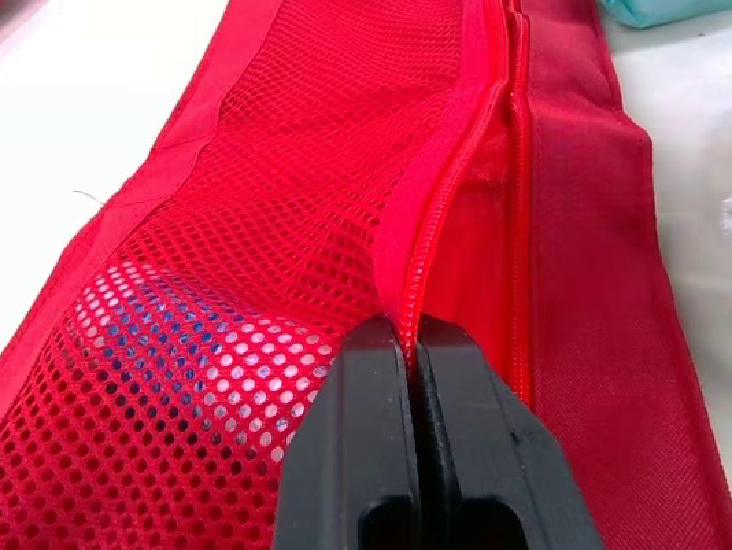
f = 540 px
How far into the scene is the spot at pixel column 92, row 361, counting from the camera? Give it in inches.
4.4 inches
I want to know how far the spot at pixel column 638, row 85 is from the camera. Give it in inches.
7.3 inches
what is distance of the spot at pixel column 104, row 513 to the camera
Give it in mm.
93 millimeters
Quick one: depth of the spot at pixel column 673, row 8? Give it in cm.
20.4 centimeters
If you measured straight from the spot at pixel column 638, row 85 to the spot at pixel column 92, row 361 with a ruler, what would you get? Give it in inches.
7.4 inches
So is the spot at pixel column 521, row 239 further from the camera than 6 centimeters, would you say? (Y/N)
Y
